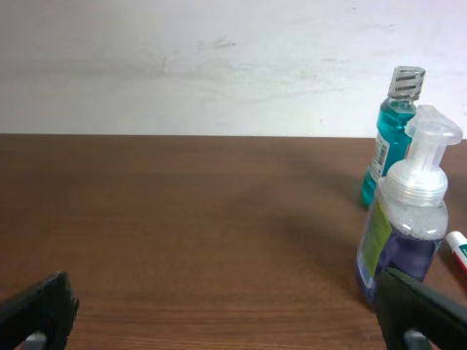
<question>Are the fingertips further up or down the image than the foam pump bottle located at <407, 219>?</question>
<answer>In the image, the fingertips appear further down.</answer>
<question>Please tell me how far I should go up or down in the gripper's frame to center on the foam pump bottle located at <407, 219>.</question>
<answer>The gripper should go 60 mm down.</answer>
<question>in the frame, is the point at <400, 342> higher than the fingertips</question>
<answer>Nope.</answer>
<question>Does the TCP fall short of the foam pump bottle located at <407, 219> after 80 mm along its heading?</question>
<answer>Yep.</answer>
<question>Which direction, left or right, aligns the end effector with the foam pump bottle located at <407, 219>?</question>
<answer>Right, no doubt.</answer>
